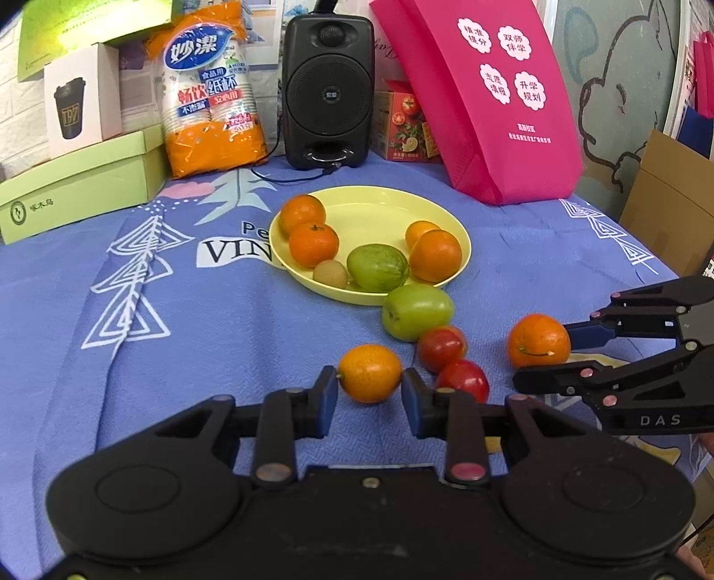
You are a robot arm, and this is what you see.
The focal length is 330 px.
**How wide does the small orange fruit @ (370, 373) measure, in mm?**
30 mm.

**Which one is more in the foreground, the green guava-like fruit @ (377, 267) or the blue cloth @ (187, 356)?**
The blue cloth.

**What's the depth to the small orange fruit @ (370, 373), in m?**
0.150 m.

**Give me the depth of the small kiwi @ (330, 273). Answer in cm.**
23.9 cm.

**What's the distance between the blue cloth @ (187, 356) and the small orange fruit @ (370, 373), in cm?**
11.7 cm.

